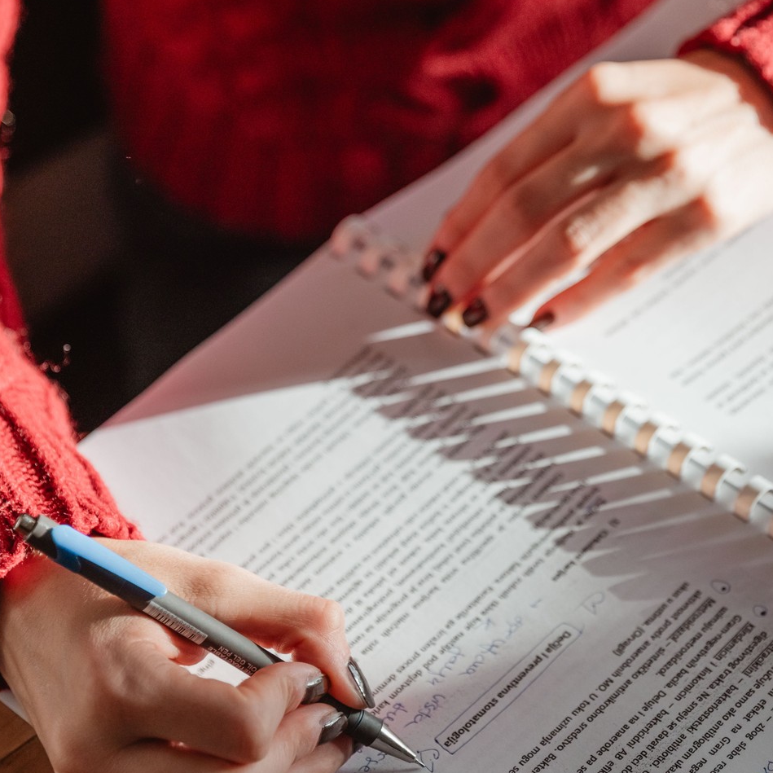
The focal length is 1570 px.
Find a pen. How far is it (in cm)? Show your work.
Pixel: (184, 617)
Opposite edges: (18, 520), (422, 764)
Apparent size = sqrt((422 - 18)^2 + (764 - 520)^2) = 472 px
Actual size ≈ 13.3 cm
Depth = focal length * actual size / apparent size = 1570 * 13.3 / 472 = 44.2 cm
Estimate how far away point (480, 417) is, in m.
0.530
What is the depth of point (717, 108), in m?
0.552
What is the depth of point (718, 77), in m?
0.559
